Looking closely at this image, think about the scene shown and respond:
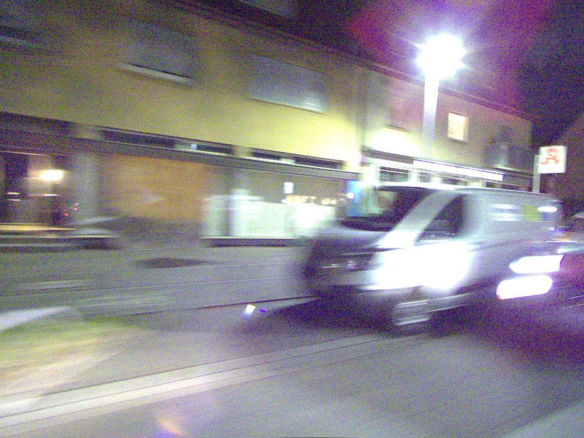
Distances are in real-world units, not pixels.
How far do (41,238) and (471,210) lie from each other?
9.78 m

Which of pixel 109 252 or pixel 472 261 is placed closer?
pixel 472 261

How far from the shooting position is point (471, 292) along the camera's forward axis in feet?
16.5

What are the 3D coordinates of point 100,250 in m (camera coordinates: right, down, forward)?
(-4.87, 0.77, 9.53)

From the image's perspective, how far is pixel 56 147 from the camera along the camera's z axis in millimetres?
10159

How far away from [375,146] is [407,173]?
2.16 meters

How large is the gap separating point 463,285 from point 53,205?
58.4ft

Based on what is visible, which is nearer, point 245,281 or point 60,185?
point 245,281

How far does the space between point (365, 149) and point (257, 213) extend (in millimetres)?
5043

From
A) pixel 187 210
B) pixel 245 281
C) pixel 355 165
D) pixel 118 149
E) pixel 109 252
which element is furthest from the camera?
pixel 355 165

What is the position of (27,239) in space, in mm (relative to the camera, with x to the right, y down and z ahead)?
(-6417, 490, 9211)

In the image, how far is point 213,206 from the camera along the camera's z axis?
12.2m

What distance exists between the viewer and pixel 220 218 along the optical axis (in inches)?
486

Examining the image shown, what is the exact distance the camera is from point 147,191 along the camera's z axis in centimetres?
1037

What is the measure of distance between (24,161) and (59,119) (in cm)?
637

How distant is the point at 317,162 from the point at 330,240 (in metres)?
11.4

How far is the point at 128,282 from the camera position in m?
6.43

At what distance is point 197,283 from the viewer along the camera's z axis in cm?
659

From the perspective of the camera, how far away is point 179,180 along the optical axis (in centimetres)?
1076

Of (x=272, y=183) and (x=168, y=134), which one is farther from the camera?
(x=272, y=183)

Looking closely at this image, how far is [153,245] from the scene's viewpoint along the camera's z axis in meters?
10.5

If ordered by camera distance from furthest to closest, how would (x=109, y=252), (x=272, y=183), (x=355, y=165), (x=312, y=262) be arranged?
(x=355, y=165) → (x=272, y=183) → (x=109, y=252) → (x=312, y=262)

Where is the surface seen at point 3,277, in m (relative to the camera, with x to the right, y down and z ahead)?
(-4.87, 0.95, 6.45)
